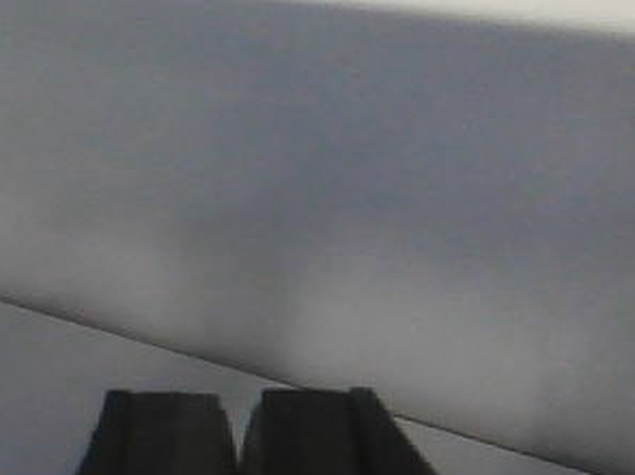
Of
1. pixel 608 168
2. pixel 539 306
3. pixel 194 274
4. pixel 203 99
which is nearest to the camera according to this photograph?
pixel 608 168

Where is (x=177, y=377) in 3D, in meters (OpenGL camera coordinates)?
(-0.073, -0.073, -0.556)

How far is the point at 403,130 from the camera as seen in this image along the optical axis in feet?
1.629

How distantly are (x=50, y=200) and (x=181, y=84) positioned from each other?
11.6 cm

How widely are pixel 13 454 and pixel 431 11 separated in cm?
42.6

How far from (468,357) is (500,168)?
9.7cm

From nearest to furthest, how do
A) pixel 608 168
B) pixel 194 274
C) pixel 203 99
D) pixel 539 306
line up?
pixel 608 168
pixel 539 306
pixel 203 99
pixel 194 274

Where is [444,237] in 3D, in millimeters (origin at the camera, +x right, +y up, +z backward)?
(59, 0, -506)

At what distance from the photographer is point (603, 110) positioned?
1.503ft

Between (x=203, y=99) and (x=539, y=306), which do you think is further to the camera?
(x=203, y=99)

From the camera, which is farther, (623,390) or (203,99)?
(203,99)

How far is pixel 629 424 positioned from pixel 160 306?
247 millimetres

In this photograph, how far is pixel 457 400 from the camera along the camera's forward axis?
532 mm

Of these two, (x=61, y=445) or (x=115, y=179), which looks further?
(x=115, y=179)

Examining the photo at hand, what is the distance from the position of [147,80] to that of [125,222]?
0.083m

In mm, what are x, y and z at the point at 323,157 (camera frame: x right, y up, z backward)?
(3, 39, -518)

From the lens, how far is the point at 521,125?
0.474 m

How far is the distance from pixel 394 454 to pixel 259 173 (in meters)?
0.431

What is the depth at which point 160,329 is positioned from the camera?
1.942 ft

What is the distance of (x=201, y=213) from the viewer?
1.826 ft

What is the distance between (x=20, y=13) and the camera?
560mm

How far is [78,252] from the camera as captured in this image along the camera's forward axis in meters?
0.598

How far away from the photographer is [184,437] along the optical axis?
0.110 metres
